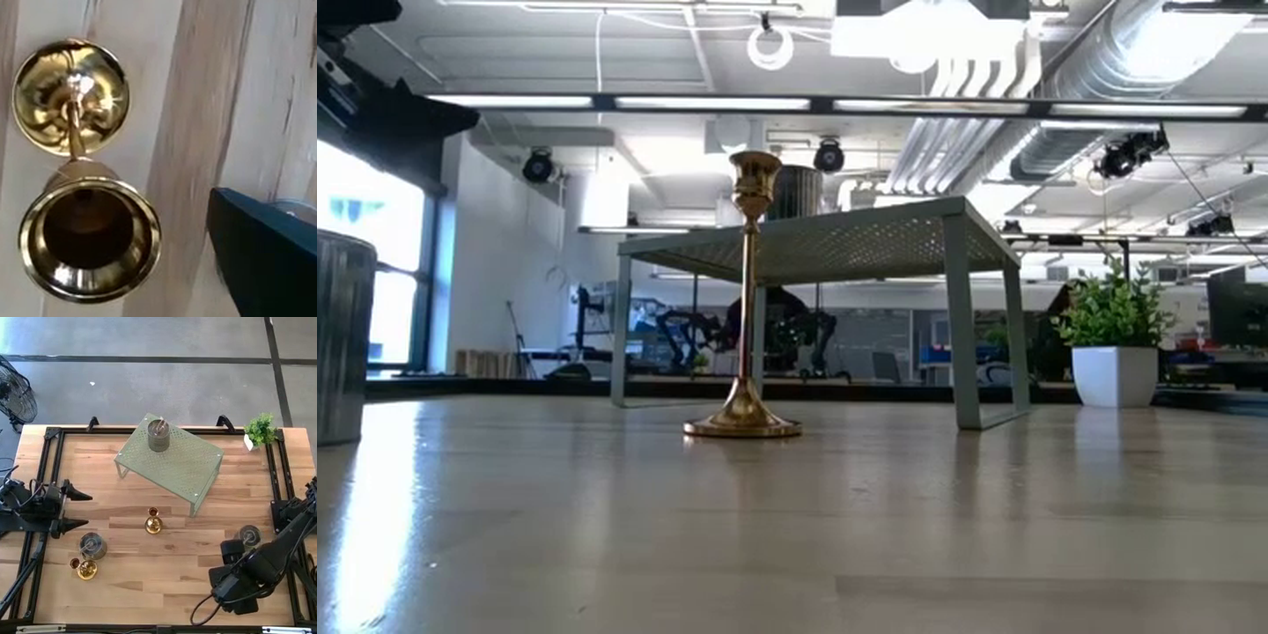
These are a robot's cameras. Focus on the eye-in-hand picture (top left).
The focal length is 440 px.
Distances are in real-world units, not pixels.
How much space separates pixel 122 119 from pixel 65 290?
0.162 meters

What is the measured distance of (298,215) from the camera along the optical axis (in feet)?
0.955

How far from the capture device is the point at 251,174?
0.288 meters

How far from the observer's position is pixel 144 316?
0.310m

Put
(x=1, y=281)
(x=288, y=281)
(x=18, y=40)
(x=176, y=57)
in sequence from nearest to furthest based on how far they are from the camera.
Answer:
(x=288, y=281), (x=18, y=40), (x=176, y=57), (x=1, y=281)

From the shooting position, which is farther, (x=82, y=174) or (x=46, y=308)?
(x=46, y=308)

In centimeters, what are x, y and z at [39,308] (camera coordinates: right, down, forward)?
(-8.0, 10.0, 29.1)

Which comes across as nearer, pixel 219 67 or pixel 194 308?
pixel 219 67

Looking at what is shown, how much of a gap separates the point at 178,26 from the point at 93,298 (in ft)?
0.590

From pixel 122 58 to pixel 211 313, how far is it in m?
0.184

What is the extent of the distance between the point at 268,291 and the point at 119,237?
0.121 feet

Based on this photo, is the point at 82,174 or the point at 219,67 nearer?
the point at 82,174

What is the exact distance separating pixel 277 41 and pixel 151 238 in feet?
0.622

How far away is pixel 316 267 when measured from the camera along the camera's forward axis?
0.250ft

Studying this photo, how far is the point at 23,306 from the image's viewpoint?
289mm

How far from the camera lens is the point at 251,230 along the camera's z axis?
0.306 ft

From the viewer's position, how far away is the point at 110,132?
25.6 centimetres

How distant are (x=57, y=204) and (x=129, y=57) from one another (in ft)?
0.506

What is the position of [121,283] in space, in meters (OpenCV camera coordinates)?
(-0.009, 0.030, 0.107)

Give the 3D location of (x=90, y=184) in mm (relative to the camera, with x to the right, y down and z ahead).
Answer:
(-15, 6, 97)

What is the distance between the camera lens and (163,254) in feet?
0.970

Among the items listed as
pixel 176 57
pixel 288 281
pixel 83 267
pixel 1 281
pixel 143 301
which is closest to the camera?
pixel 288 281

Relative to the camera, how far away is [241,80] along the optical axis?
266 mm
